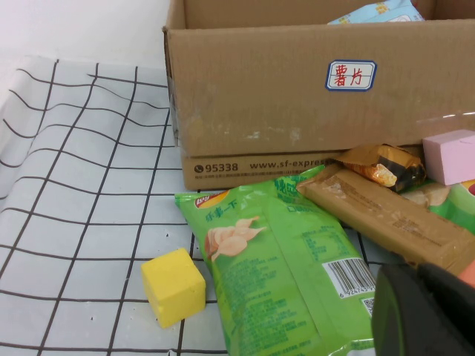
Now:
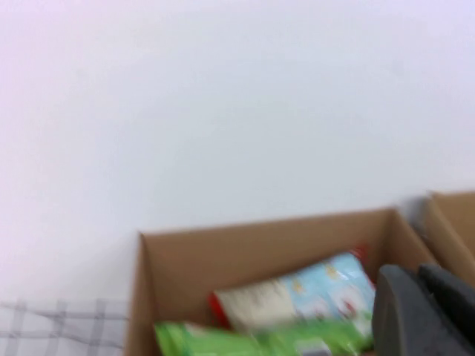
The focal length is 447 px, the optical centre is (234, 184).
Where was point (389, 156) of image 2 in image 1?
out of view
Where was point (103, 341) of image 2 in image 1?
[139, 99]
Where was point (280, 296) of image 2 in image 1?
hidden
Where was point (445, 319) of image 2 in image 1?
on the gripper
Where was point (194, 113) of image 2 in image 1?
out of view
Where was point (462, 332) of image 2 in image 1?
on the gripper
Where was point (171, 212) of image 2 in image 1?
out of view
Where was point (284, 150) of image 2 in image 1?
out of view
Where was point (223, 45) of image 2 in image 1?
out of view
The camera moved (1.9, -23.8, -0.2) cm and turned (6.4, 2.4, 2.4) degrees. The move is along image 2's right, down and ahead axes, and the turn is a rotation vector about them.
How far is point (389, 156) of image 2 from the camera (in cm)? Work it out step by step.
Match in image 1: out of view, so can't triangulate
Depth by eye ~ 51.3 cm
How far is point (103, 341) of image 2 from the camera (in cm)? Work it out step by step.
Match in image 1: (139, 99)
Lens distortion: small
With the camera's turn undone = (139, 99) rotated by (-6.4, -2.4, -2.4) degrees = (118, 154)
Disparity in y = 154 - 341 = -187 px
Pixels from centre = 154 - 184 = -30 px
Depth = (focal length * move down - pixels from centre * move ahead) / disparity = (447 * (-23.8) - (-30) * (-0.2)) / (-187) = (-10638.6 - 6) / (-187) = -10644.6 / (-187) = 56.9 cm
